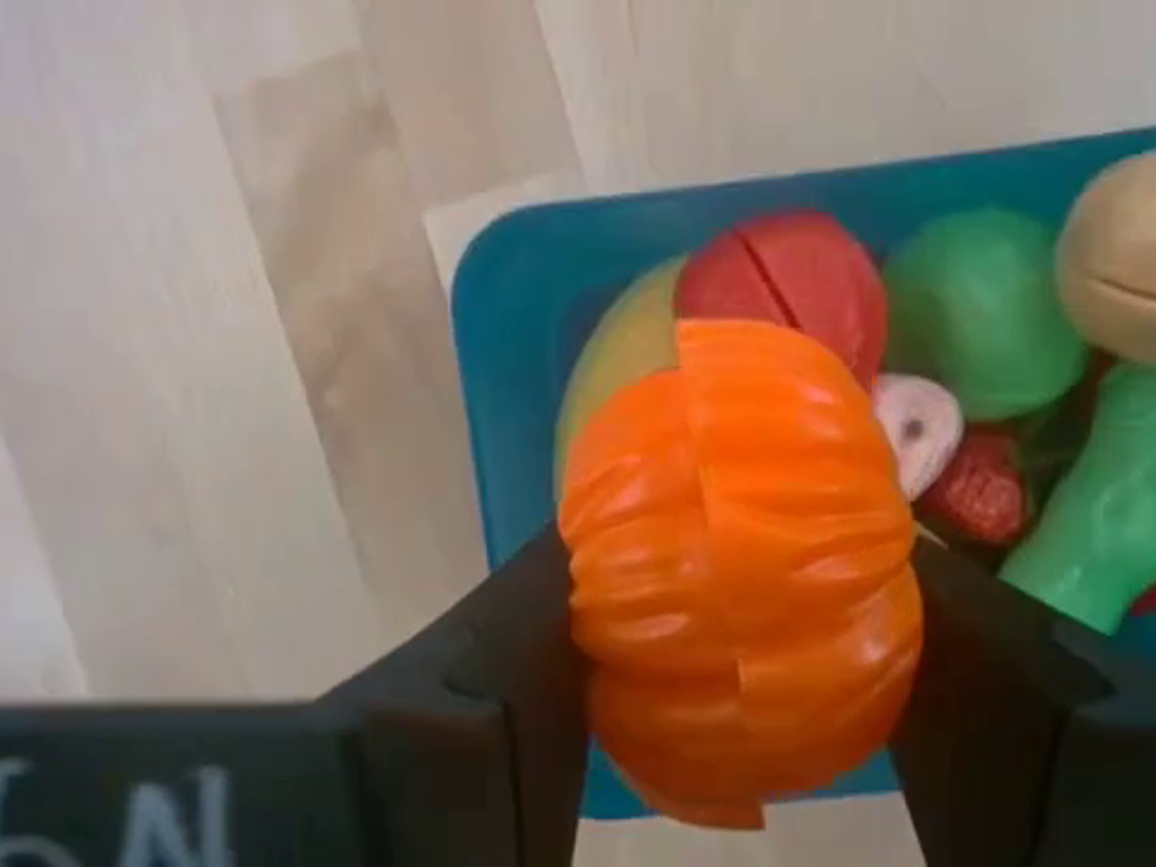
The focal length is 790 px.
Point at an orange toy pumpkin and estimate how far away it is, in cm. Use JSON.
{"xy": [733, 509], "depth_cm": 8.1}
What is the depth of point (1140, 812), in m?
0.051
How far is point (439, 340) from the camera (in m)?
0.220
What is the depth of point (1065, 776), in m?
0.058
